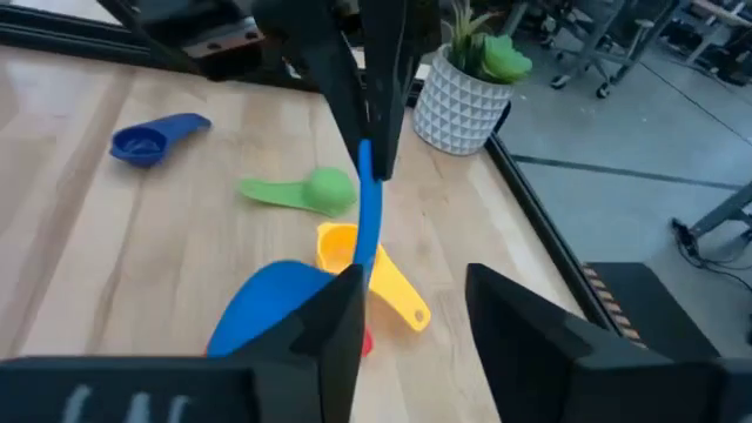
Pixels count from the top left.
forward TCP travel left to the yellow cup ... 21.8 cm
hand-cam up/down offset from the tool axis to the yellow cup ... 13.4 cm down
